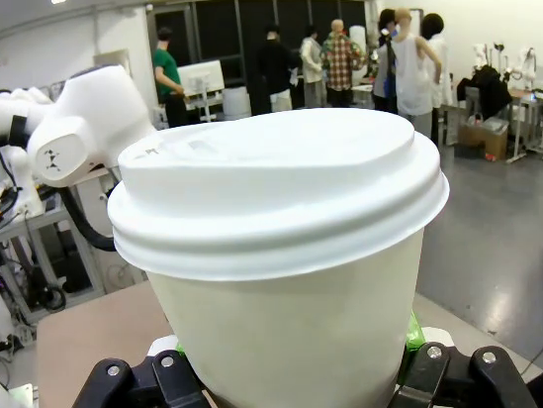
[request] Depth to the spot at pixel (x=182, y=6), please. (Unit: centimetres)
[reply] About 565.3 centimetres.
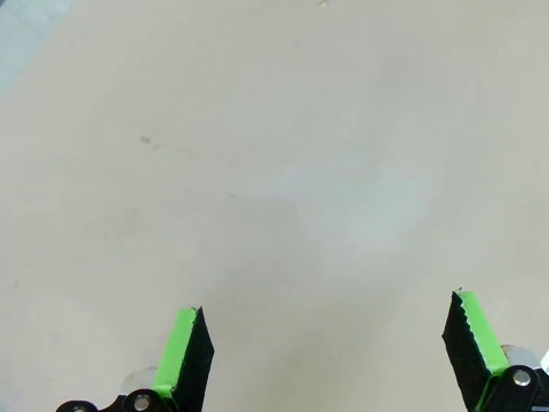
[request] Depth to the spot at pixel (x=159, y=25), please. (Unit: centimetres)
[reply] About 36.8 centimetres.
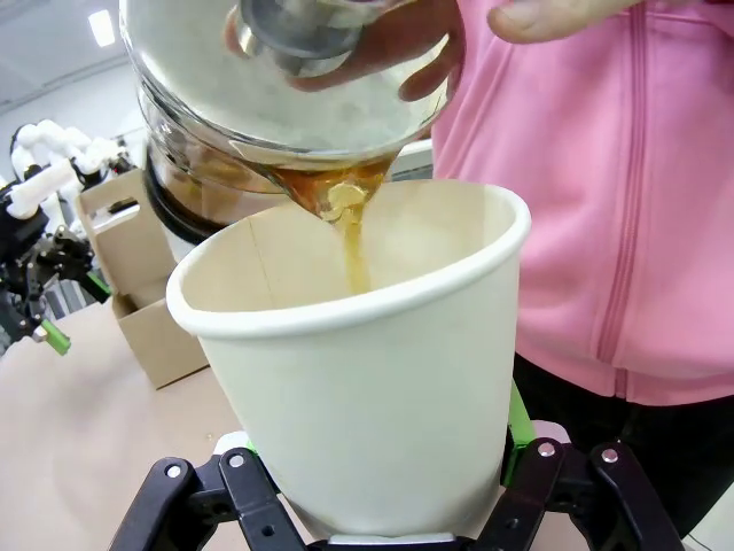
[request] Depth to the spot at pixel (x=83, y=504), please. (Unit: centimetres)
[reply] About 26.8 centimetres.
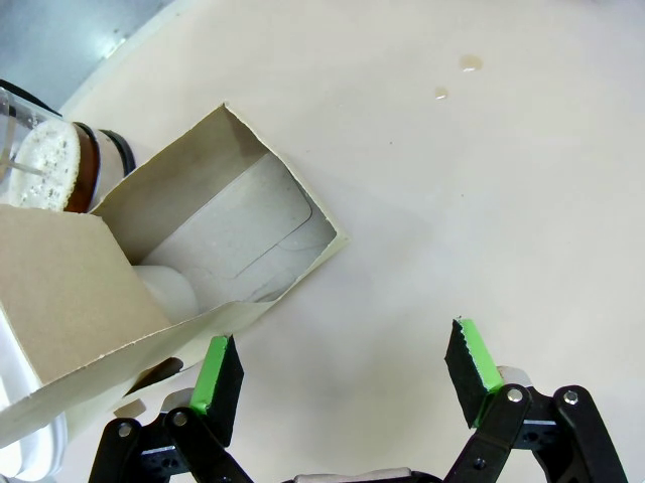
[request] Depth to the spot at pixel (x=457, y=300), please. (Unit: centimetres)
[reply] About 22.7 centimetres.
